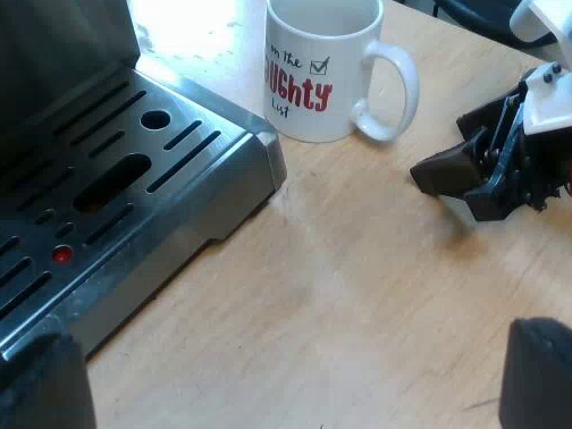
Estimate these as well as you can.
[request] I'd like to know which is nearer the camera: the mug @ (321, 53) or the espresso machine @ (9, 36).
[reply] the espresso machine
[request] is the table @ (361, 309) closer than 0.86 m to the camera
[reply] yes
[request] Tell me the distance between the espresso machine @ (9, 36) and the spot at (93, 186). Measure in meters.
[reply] 0.094 m
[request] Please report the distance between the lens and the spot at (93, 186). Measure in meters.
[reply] 0.399 m
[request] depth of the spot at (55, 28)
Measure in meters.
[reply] 0.410 m
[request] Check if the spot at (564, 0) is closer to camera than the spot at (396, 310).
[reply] yes
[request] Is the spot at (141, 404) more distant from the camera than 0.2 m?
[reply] yes
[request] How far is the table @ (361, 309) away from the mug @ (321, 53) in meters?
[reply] 0.167 m
